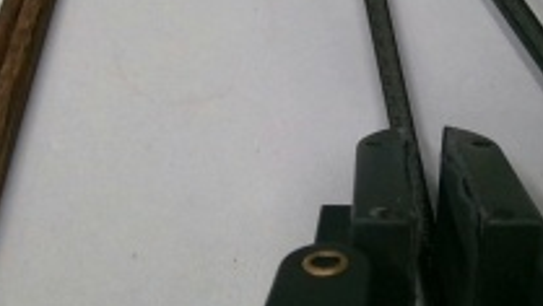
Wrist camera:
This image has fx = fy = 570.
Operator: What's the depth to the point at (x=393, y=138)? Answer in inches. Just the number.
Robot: 3.5
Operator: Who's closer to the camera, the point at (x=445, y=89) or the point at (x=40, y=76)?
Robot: point at (x=445, y=89)
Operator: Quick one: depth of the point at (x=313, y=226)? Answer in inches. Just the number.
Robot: 4.3
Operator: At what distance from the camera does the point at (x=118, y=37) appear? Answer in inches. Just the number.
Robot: 5.5
